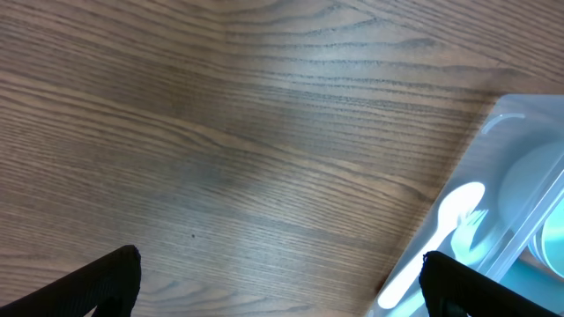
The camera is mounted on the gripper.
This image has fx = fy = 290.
In the left-right direction, the white spoon seen at column 459, row 203 is displaced from the claw by 6.6 inches to the right.
The fingertips would draw even with the container seen at column 512, row 161 after a forward move of 6.7 inches.
The along-axis distance from the fingertips to the white spoon seen at column 459, row 203 works out to 6.0 inches.
In the photo, the container seen at column 512, row 161 is found to the right of the gripper.
